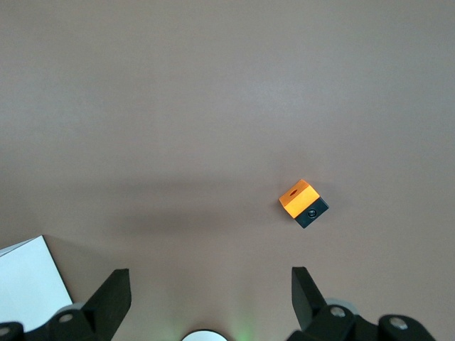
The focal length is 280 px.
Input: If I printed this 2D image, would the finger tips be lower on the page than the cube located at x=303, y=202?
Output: yes
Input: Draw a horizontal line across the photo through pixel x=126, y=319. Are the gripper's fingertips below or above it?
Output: above
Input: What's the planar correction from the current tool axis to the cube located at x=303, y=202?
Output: right: 6.6 in / down: 2.0 in
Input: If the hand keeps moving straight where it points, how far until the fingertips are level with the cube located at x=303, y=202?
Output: 15.7 in
